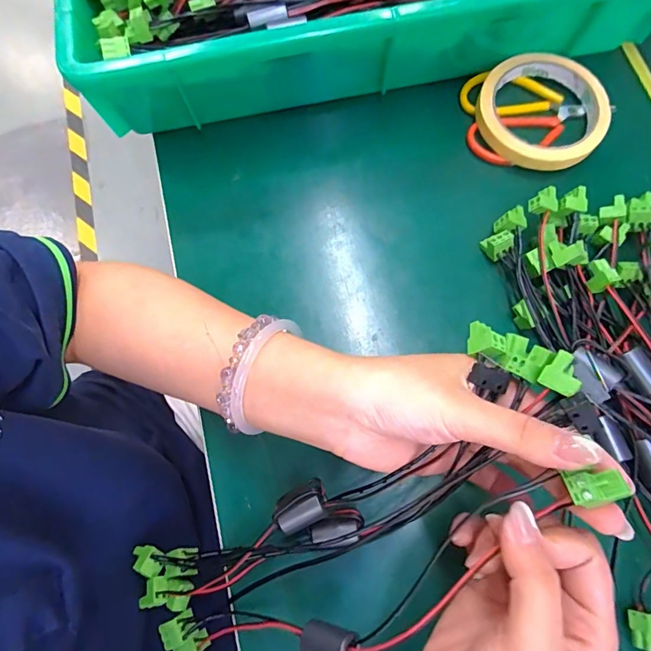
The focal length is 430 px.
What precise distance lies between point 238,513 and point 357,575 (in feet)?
0.27

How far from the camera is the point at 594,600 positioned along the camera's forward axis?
178 mm

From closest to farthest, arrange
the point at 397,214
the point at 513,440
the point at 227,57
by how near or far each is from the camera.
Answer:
the point at 513,440, the point at 227,57, the point at 397,214

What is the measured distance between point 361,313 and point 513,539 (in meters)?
0.17

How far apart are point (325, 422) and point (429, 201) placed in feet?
0.67

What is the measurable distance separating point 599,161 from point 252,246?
284mm

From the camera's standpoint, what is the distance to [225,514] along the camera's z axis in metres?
0.27

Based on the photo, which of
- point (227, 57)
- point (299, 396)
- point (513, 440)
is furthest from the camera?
point (227, 57)

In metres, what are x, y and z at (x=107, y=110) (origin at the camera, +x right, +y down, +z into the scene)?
(-0.155, -0.153, 0.306)

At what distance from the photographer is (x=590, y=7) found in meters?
0.30

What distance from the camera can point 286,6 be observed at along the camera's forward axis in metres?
0.29

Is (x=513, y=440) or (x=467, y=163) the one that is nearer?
(x=513, y=440)

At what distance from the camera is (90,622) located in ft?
0.79

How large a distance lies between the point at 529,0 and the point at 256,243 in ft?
0.79

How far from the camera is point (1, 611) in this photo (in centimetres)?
18.7

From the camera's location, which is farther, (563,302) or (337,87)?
(337,87)

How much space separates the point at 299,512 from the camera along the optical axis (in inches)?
9.63

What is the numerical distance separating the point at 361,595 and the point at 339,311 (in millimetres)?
175

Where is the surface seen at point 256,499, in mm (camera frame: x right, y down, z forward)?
(-44, 110, 272)

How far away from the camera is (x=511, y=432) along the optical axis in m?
0.17

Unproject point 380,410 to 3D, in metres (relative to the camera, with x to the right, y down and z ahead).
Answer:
(0.024, 0.038, 0.191)

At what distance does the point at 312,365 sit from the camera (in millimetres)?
207
